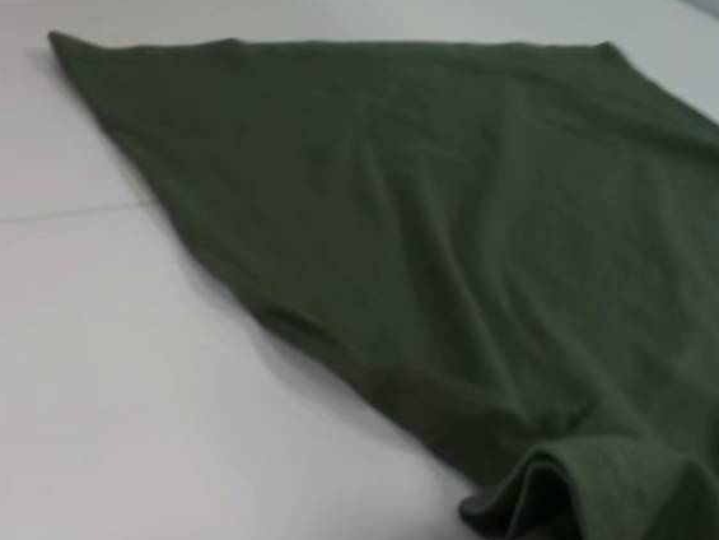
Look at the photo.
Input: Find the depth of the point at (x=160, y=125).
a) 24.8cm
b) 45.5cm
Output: b)
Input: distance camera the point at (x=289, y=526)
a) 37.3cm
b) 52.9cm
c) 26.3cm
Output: c)
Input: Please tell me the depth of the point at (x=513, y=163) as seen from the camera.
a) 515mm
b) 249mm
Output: a)
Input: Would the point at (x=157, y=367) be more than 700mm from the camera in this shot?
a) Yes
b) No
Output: b)
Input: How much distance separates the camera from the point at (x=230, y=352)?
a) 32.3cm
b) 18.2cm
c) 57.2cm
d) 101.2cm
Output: a)
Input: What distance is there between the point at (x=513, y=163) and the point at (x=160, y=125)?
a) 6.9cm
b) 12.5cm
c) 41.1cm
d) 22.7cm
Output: d)
